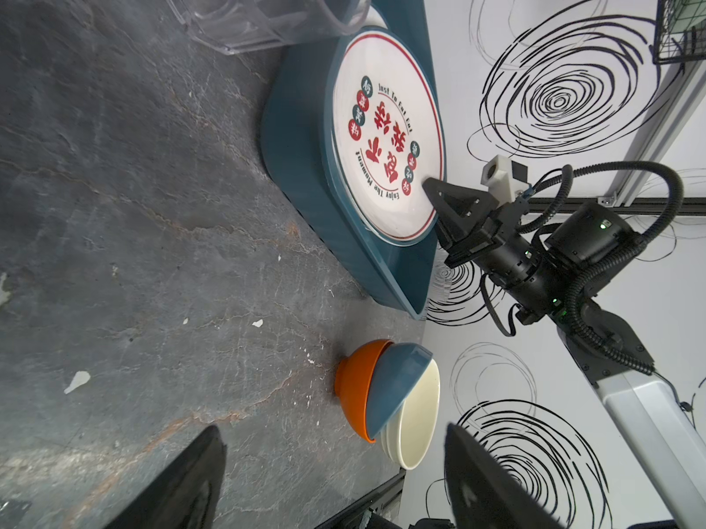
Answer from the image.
Pixel (x=406, y=162) appears at a camera distance of 0.353 metres.
Of pixel (x=625, y=495) and pixel (x=474, y=459), the camera is closer to pixel (x=474, y=459).
The depth of pixel (x=487, y=460) is 0.076 metres.
Between pixel (x=625, y=495) and pixel (x=406, y=162), the distance is 0.772 metres.
Of pixel (x=223, y=248) and pixel (x=343, y=344), the one farther from the camera is pixel (x=343, y=344).
The distance of pixel (x=487, y=460) from pixel (x=263, y=103) is about 0.237 metres.
From the lens, pixel (x=263, y=103) is about 0.220 metres away.
